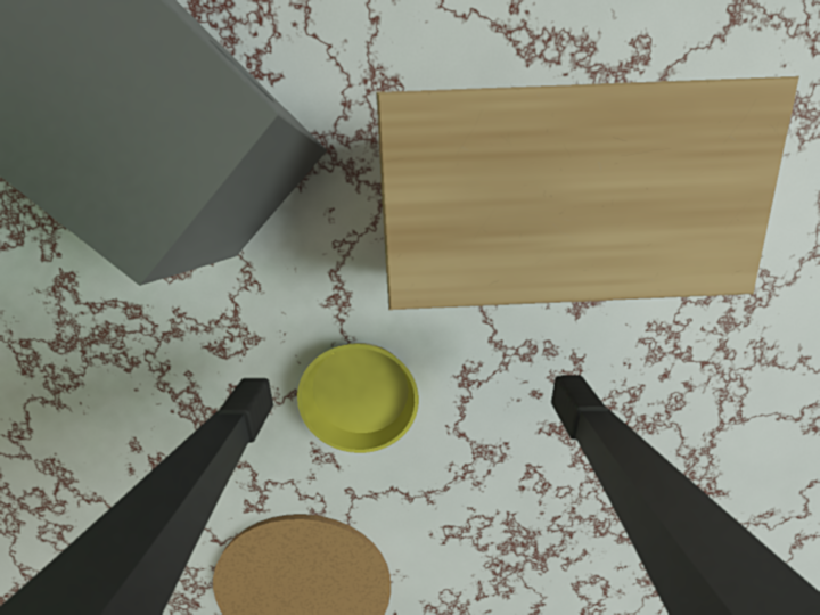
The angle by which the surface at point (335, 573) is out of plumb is 90 deg.
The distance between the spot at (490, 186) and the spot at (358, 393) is 123 millimetres.
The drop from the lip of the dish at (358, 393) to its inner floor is 10 millimetres.
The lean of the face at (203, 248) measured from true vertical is 0 deg.
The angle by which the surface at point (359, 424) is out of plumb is 90 deg.
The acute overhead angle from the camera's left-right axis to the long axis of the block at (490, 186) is 2 deg.
